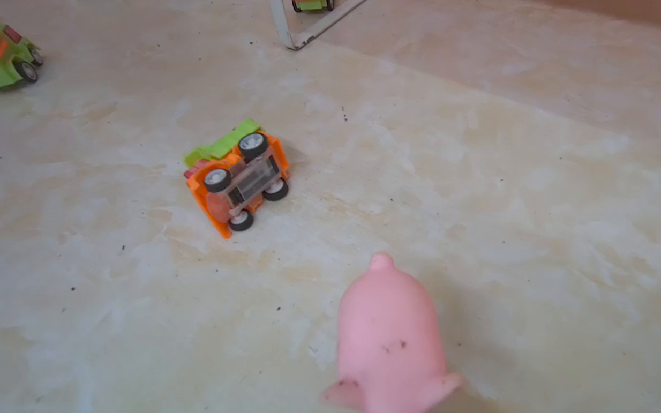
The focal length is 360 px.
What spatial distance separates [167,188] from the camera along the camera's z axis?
0.21 meters

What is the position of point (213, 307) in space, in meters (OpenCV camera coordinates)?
(-0.047, 0.040, 0.159)

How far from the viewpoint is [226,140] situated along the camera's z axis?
0.18 metres

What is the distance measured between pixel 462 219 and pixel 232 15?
0.27m

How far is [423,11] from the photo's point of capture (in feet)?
0.96

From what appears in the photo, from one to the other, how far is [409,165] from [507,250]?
67 millimetres

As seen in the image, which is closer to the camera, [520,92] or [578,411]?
[578,411]

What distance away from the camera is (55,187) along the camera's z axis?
0.743 feet

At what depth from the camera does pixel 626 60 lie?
8.35 inches

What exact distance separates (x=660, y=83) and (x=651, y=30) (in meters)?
0.06

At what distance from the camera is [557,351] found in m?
0.12

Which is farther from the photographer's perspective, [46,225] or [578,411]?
[46,225]

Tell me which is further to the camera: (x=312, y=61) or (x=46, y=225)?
(x=312, y=61)

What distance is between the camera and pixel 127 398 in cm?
14.3

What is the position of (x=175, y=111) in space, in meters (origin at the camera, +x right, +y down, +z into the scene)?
(-0.096, -0.056, 0.256)

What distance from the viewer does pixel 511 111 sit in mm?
201

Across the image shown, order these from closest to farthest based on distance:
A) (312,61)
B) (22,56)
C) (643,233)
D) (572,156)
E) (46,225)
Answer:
1. (643,233)
2. (572,156)
3. (46,225)
4. (312,61)
5. (22,56)

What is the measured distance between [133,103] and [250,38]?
9.7 cm

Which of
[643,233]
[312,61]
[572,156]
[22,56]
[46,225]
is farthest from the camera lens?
[22,56]

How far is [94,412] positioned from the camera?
0.466 feet

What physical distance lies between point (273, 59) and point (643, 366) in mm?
273

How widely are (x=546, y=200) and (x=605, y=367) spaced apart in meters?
0.07

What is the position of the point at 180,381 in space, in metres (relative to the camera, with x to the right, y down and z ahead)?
(-0.054, 0.061, 0.142)
